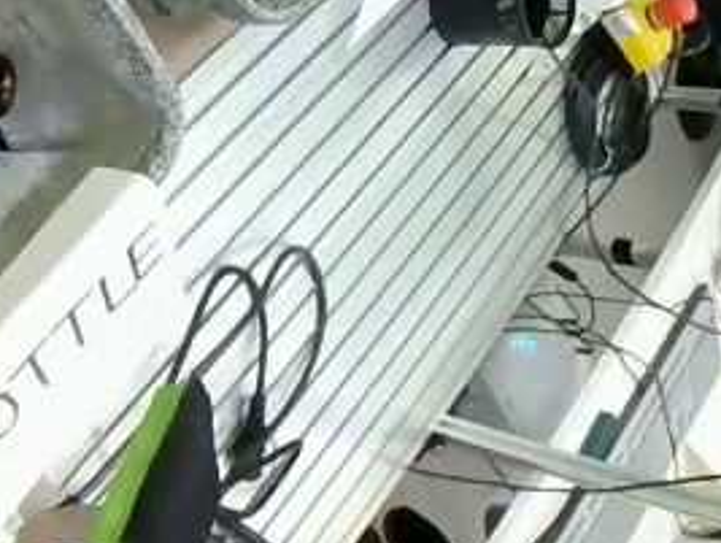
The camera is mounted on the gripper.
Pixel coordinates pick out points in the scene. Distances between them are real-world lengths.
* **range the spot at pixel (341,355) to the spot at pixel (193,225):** 19.8cm
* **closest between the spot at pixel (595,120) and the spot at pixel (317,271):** the spot at pixel (317,271)
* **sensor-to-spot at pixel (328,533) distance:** 84.0cm
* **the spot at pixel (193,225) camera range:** 67.2cm
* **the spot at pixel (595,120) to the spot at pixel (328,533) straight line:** 50.0cm
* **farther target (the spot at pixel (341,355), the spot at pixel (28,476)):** the spot at pixel (341,355)
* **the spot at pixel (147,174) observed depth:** 33.6cm
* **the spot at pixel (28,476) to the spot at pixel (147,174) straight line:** 13.1cm
